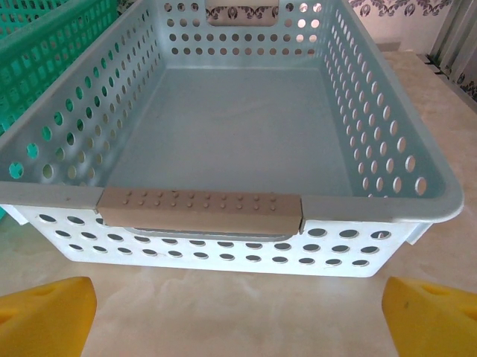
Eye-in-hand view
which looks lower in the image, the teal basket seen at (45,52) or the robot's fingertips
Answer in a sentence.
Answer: The robot's fingertips are lower in the image.
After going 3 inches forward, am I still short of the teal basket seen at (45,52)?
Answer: yep
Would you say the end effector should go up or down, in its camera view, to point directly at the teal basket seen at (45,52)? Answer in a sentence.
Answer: Move the hand up.
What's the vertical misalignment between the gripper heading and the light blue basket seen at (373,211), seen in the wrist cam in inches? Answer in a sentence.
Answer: That's 0.6 inches up, gripper frame.
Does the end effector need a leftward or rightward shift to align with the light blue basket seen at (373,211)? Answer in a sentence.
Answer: For the light blue basket seen at (373,211), it's right.
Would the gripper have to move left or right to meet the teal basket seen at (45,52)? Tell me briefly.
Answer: Easy: left.
